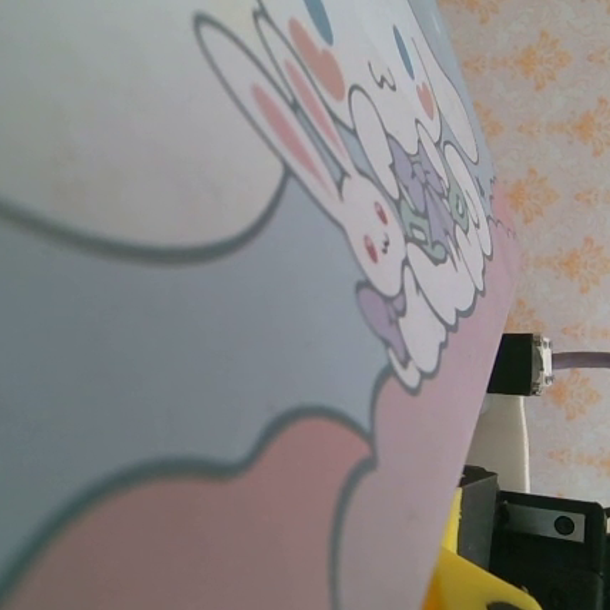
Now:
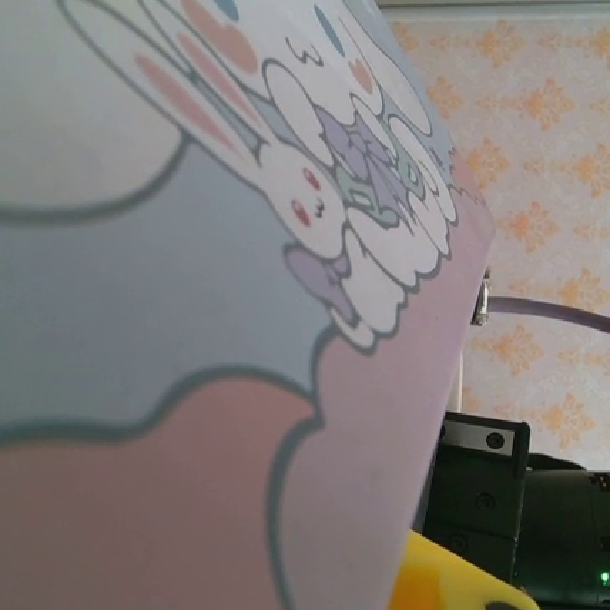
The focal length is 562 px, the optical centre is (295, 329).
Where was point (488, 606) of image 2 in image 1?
on the gripper
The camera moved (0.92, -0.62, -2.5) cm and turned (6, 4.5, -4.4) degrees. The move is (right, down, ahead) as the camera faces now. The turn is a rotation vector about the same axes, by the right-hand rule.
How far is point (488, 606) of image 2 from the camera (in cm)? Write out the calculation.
Match in image 1: it moves with the camera, so can't triangulate
Depth by eye ~ 6.1 cm
